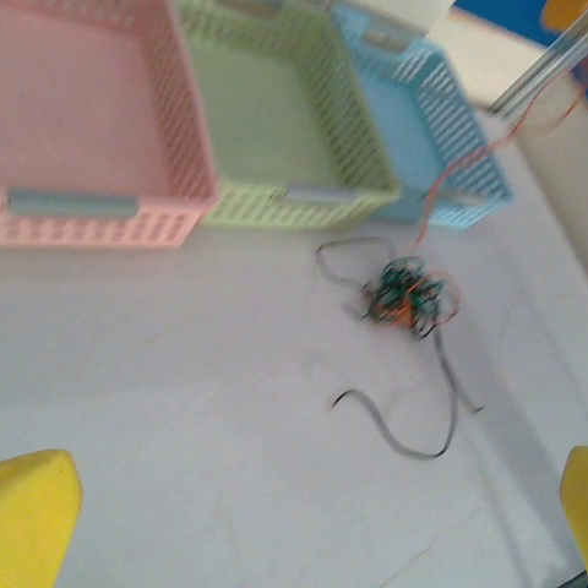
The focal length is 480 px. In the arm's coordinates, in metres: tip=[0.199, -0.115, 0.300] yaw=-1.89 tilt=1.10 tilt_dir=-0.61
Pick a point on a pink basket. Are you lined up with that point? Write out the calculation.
Pink basket: at (64, 134)
Where the gripper would land, going straight down: (97, 562)
Gap right in the image ≈ -0.106 m
Gap up in the image ≈ 0.331 m
Image right, in the arm's axes = (cos(yaw), sin(yaw)) = (cos(-1.89), sin(-1.89)) = (-0.314, -0.949)
Image up, in the arm's axes = (-sin(yaw), cos(yaw)) = (0.949, -0.314)
Move = gap right · image right + gap up · image up = -0.106 · (-0.314, -0.949) + 0.331 · (0.949, -0.314) = (0.347, -0.003) m
Target = tip + move = (0.199, -0.115) + (0.347, -0.003) = (0.546, -0.118) m
Length of the move = √(0.347² + (-0.003)²) = 0.347 m
Lined up (within 0.02 m)? 0.347 ≥ 0.02, so no
